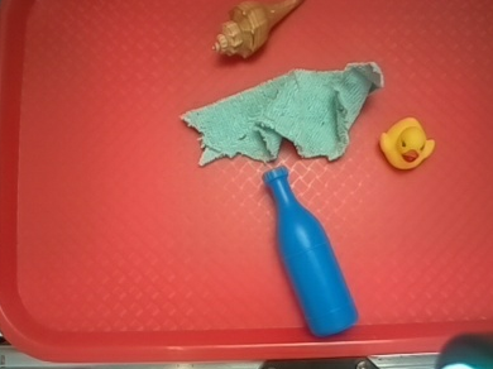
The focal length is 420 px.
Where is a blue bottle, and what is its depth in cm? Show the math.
Position in the image: (307, 250)
Edge pixels: (272, 169), (338, 333)
Size in the image = sqrt((338 - 272)**2 + (333 - 169)**2) = 177 px
Physical size ~ 10.9 cm
Distance = focal length * physical size / size in the image = 420 * 10.9 / 177 = 25.9 cm
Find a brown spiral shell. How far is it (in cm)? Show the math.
Position in the image: (253, 27)
Edge pixels: (241, 3), (271, 30)
Size in the image = sqrt((271 - 241)**2 + (30 - 3)**2) = 40 px
Physical size ~ 2.5 cm
Distance = focal length * physical size / size in the image = 420 * 2.5 / 40 = 26.2 cm
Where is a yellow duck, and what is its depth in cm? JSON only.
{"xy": [406, 143], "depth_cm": 26.2}
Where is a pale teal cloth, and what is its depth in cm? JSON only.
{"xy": [286, 110], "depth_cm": 27.3}
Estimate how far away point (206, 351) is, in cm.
26.6
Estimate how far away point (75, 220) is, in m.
0.281
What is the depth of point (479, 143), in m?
0.290
